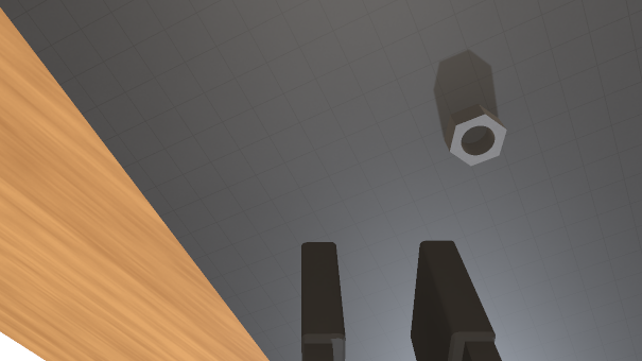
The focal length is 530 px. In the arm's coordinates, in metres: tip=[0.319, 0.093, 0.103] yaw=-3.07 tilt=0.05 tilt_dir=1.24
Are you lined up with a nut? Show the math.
Nut: pixel (484, 143)
Going straight down, the gripper lands at: (351, 131)
Offset right in the picture ≈ 0.043 m
Offset up in the picture ≈ -0.003 m
Picture right, in the arm's axes = (cos(yaw), sin(yaw)) = (cos(-3.07), sin(-3.07)) = (-0.997, -0.072)
Picture up, in the arm's axes = (-sin(yaw), cos(yaw)) = (0.072, -0.997)
Move = offset right * picture right + offset up * picture up = 0.043 * (-0.997, -0.072) + (-0.003) * (0.072, -0.997) = (-0.043, 0.000) m
Goal = tip + move = (0.319, 0.093) + (-0.043, 0.000) = (0.276, 0.093) m
Length of the move = sqrt((-0.043)^2 + 0.000^2) = 0.043 m
Lined up (within 0.02 m)? 0.043 >= 0.02, so no
